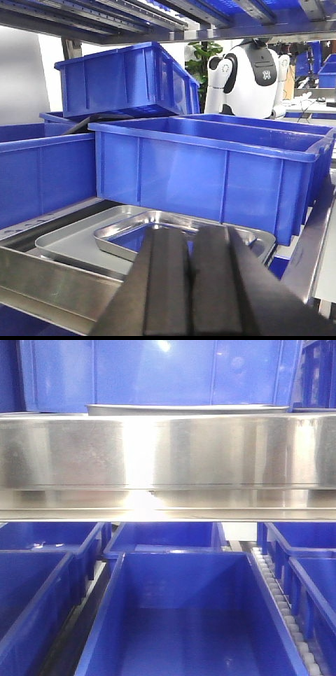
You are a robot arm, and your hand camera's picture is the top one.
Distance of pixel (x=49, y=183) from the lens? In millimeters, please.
721
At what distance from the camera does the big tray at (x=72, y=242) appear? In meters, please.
0.62
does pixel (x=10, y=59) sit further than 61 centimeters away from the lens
Yes.
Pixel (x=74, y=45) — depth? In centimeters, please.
128
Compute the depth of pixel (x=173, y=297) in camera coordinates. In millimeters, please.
83
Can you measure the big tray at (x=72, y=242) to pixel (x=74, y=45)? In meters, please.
0.89
